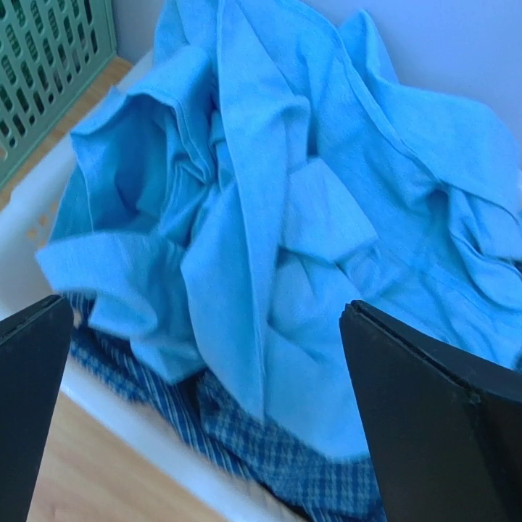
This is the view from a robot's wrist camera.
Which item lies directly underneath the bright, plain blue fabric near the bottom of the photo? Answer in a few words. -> The dark blue checked cloth
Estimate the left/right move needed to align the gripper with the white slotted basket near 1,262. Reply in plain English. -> Relative to the jaws, the side-to-side position of the white slotted basket near 1,262 is 113 millimetres left.
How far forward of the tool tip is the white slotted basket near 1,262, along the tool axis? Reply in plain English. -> The forward distance from the fingertips along the tool axis to the white slotted basket near 1,262 is 79 millimetres.
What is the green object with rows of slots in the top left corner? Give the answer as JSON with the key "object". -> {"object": "slotted plastic basket or crate"}
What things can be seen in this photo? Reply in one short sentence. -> A bright blue garment and a darker checked cloth lie in a white basket, with a green slotted container, a wooden floor and two dark gripper fingers also in view.
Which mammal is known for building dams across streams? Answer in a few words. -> The beaver
